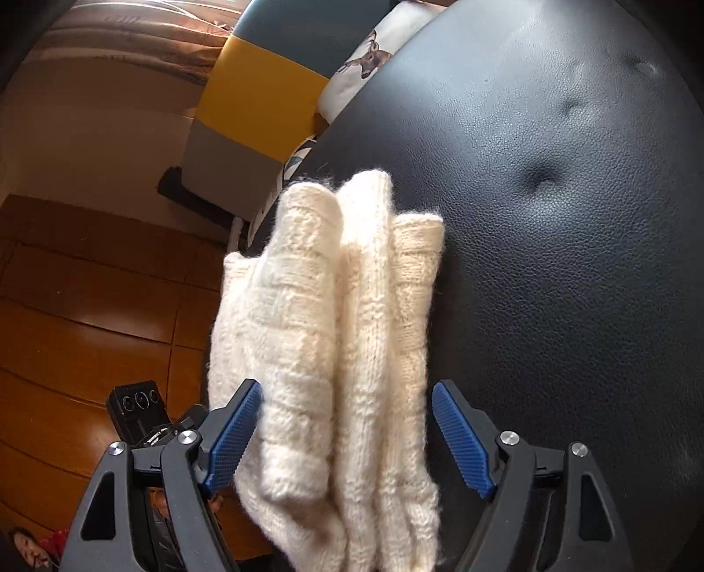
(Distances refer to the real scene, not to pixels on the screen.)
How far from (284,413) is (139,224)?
5.942 ft

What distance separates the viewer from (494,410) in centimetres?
10.4

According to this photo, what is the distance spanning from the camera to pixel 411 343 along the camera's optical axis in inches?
5.16

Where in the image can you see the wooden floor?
(88,308)

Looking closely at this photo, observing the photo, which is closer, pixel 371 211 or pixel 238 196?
pixel 371 211

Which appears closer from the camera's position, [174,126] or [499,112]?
[499,112]

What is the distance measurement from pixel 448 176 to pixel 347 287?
0.102 metres

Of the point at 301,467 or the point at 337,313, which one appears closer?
the point at 301,467

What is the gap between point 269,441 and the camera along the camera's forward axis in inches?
4.07

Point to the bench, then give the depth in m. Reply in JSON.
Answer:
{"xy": [550, 264], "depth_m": 0.093}

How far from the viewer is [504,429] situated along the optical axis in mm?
97

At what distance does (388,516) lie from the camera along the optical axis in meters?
0.105

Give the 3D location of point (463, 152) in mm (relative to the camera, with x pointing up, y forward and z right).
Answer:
(100, 141, 76)

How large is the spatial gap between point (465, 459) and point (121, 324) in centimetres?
153.8

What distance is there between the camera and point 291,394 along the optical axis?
10.7 cm

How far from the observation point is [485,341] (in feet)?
0.384

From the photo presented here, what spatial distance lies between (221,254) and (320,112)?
1.235 m

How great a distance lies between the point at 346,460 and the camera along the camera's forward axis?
0.357ft

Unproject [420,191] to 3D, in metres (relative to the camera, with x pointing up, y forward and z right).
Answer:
(0.081, 0.171, 0.052)
